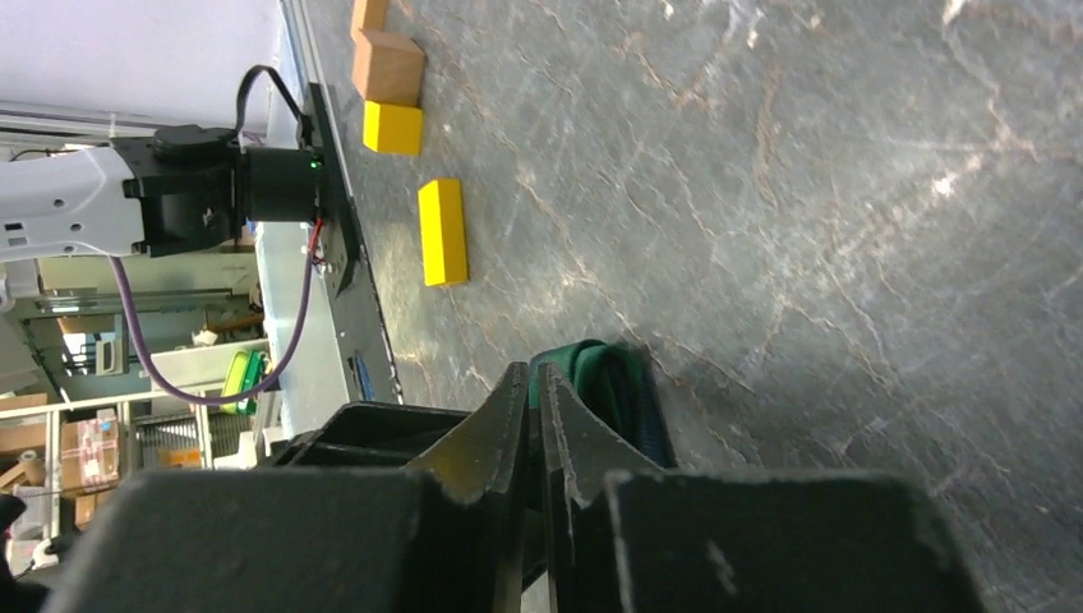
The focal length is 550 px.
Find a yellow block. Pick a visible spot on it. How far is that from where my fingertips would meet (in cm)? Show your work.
Where the fingertips would meet: at (532, 370), depth ~ 15.0 cm
Yellow block: at (441, 194), depth ~ 26.5 cm
Ahead = object depth - fingertip depth = 26.5 - 15.0 = 11.5 cm
Right of the fingertips ~ -4.5 cm
Down from the fingertips ~ -7.1 cm
Distance = sqrt(ahead**2 + right**2 + down**2) = sqrt(11.5**2 + (-4.5)**2 + (-7.1)**2) = 14.2 cm
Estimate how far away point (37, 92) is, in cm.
63.9
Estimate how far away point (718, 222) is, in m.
0.143
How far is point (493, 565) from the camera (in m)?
0.066
